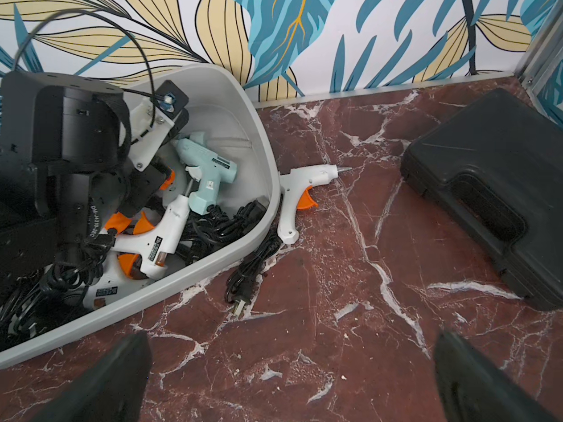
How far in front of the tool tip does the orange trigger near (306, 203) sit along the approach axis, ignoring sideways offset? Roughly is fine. 12in
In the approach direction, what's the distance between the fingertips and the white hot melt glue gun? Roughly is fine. 13in
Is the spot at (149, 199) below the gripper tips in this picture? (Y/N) N
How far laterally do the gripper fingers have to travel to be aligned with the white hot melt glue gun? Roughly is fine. 1in right
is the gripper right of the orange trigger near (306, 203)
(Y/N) N
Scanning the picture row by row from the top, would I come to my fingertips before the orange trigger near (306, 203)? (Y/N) N
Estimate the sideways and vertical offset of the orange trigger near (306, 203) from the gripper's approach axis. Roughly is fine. 1in right, 6in down
